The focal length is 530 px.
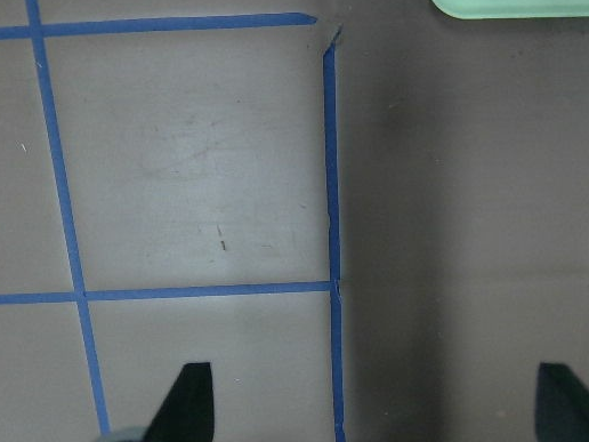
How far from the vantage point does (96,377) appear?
54.8 cm

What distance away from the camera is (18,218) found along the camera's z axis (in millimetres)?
496

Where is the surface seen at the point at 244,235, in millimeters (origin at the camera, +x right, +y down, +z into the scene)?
(-45, 13, 493)

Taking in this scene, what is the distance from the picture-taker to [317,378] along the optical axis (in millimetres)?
539

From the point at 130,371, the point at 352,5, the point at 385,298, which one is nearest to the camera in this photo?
the point at 352,5

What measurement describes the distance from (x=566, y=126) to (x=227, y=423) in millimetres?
434

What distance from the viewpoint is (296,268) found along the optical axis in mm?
502

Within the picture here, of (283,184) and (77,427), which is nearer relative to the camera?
(283,184)

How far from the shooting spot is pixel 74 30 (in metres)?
0.441

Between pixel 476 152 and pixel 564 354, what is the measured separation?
230mm

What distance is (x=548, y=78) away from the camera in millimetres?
437

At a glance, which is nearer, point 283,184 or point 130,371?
point 283,184

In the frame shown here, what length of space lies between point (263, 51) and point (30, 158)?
0.224m

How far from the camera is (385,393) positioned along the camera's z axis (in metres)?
0.541

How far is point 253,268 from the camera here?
50.3cm

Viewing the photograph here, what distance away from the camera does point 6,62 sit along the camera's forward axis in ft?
1.480

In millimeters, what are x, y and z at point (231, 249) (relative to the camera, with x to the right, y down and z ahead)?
(-58, 26, 497)

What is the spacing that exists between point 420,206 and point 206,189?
0.634 feet

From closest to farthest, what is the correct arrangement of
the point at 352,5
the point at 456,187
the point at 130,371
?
1. the point at 352,5
2. the point at 456,187
3. the point at 130,371

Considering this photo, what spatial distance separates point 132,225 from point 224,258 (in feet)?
0.286

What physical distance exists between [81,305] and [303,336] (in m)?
0.213

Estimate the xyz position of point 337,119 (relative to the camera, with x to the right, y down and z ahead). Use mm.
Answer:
(37, -87, 455)
